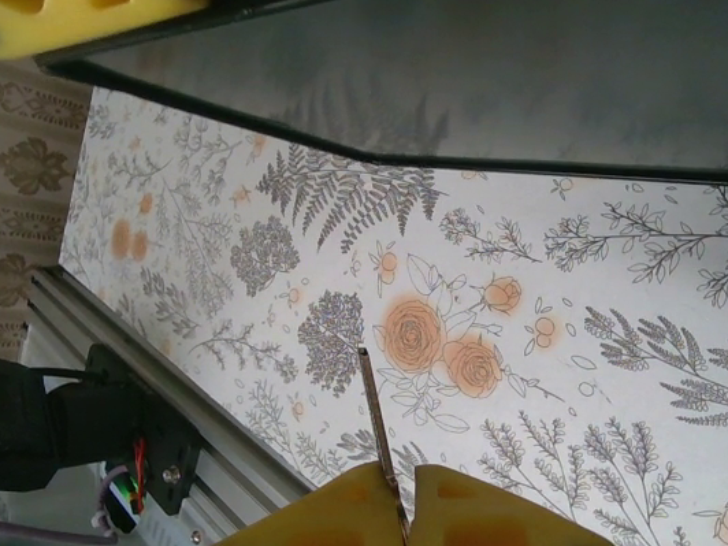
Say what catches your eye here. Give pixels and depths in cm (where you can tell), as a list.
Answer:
- black case (502, 56)
- floral bench (667, 303): 20.3 cm
- key (378, 419)

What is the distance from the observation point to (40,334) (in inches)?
25.67

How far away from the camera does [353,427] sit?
30.8cm

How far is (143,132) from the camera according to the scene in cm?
51.7

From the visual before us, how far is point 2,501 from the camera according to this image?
26.49 inches

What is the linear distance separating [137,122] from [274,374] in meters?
0.311

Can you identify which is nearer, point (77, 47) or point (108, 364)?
point (77, 47)

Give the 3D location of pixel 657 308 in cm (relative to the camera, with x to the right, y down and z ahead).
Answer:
(11.7, 1.4, 20.5)

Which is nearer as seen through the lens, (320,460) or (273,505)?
(320,460)

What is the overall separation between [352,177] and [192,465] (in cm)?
25.6

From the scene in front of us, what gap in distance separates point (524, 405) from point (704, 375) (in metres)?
0.076

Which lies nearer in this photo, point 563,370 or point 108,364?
point 563,370

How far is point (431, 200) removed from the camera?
284 mm

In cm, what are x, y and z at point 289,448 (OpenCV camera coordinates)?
(-4.8, 11.3, 34.4)

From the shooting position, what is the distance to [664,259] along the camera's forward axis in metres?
0.205

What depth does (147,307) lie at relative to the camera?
485 mm

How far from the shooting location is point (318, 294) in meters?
0.337

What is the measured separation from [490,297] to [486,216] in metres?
0.040
